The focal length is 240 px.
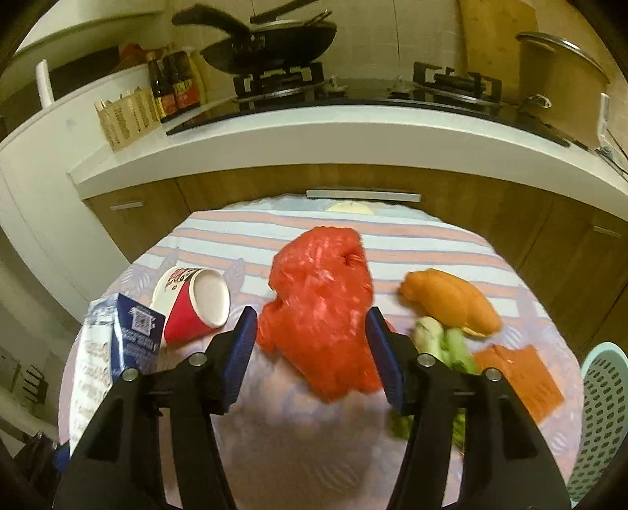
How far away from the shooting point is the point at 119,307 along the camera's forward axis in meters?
0.097

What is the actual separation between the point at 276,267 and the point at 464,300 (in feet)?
0.445

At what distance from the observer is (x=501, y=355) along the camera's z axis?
0.422ft

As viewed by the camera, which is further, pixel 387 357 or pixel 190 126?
pixel 190 126

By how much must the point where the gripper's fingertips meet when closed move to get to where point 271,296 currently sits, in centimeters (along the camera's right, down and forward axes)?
(-3.9, 0.1, 8.5)

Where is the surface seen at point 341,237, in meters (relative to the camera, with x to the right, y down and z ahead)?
(0.017, -0.011, 0.145)

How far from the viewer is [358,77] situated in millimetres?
603

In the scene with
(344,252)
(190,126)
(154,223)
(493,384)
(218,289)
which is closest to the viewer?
(493,384)

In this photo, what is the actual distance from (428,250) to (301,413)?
0.186 metres

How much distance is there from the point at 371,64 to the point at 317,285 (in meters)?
0.771

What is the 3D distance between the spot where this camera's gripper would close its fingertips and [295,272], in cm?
2.9

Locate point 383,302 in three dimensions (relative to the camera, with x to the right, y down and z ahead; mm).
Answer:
(59, 40, 198)

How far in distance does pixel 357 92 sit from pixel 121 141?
2.002 ft

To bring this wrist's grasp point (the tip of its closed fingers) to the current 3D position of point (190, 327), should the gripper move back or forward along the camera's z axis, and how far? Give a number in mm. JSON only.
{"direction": "forward", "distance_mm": 41}

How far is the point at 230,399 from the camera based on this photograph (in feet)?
0.228

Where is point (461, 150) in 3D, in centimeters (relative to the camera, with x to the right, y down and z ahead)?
(16.0, -11.3, 20.7)

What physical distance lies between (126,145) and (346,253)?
696 mm

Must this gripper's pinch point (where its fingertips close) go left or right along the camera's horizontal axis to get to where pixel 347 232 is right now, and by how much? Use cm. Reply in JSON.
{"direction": "right", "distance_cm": 2.1}

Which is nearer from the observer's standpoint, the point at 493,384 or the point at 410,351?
the point at 493,384

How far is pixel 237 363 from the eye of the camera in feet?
0.273

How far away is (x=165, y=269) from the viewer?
0.251 meters

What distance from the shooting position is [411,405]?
0.201 feet

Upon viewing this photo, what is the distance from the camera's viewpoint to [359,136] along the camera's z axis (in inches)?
9.03

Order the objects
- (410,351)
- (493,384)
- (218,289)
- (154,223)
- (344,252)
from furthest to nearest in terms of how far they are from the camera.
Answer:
(154,223) > (218,289) > (344,252) > (410,351) > (493,384)

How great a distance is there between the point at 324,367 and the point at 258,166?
0.806 feet

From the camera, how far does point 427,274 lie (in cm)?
16.6

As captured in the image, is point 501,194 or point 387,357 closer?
point 387,357
